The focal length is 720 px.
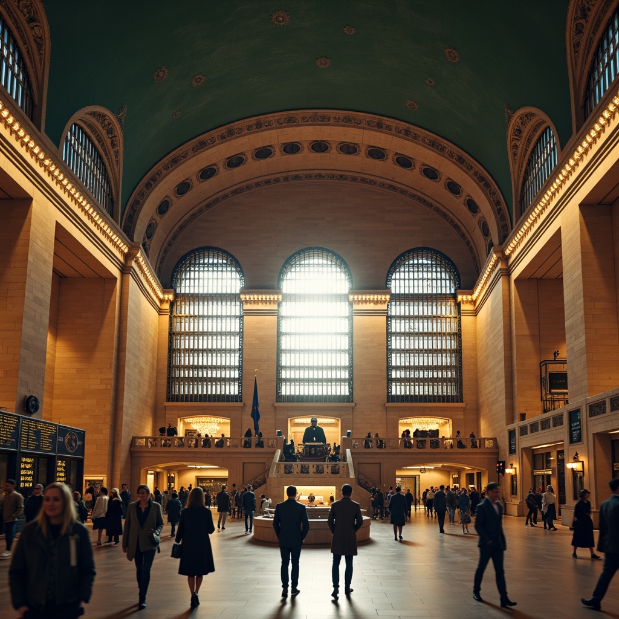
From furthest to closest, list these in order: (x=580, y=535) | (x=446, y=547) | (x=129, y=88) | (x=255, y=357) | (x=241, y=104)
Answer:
(x=255, y=357)
(x=241, y=104)
(x=129, y=88)
(x=446, y=547)
(x=580, y=535)

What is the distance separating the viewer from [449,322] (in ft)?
120

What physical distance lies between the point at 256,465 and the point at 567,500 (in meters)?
14.2

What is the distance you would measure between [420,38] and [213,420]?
871 inches

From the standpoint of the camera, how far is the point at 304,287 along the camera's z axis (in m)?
37.0

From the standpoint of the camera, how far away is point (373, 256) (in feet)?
121

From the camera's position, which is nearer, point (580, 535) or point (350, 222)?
point (580, 535)

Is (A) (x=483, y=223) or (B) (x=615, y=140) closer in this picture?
(B) (x=615, y=140)

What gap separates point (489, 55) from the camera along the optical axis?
76.9 feet

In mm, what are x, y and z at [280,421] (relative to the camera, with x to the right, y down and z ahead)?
(-1429, 5436, 35156)

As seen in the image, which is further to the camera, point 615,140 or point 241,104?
point 241,104

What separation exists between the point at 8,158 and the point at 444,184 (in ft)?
70.1

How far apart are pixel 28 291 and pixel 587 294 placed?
598 inches

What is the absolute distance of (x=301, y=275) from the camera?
122 feet

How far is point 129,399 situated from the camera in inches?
1155

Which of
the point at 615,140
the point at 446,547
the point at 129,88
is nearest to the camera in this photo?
the point at 446,547

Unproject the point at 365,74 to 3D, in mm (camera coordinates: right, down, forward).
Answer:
(2185, -9177, 28188)

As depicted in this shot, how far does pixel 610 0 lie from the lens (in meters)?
18.4

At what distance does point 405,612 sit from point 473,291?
29290 millimetres

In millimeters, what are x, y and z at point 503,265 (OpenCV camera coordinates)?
(7944, -1816, 29484)

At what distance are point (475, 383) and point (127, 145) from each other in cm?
1979

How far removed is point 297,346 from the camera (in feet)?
119

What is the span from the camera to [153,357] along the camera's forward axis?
3500cm
